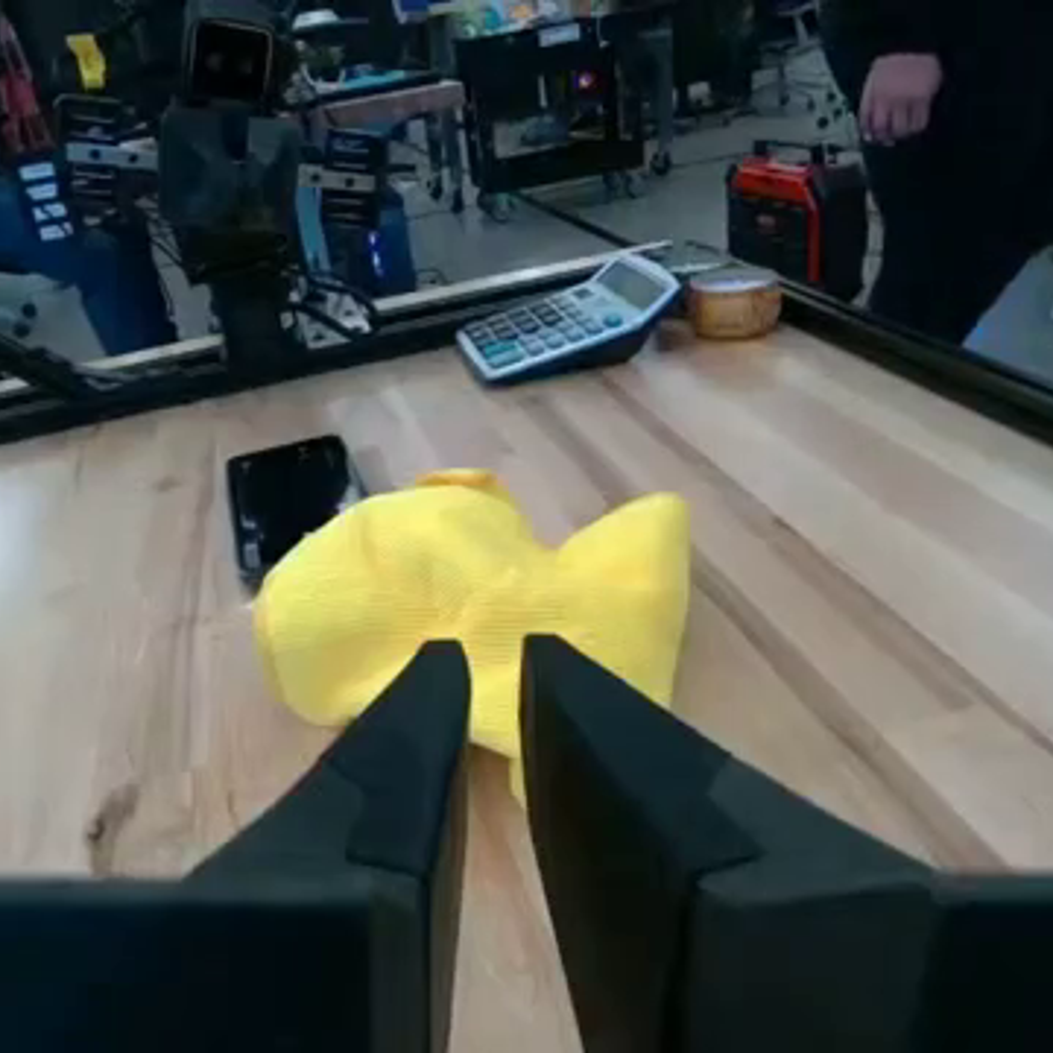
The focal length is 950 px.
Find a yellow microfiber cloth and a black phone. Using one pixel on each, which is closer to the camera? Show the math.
Yellow microfiber cloth: pixel (425, 568), depth ≈ 32.8 cm
Black phone: pixel (293, 484), depth ≈ 53.0 cm
Compare the depths: 32.8 < 53.0
Closer: yellow microfiber cloth
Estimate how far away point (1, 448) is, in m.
0.683
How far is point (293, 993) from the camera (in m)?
0.035
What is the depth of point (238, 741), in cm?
35.2
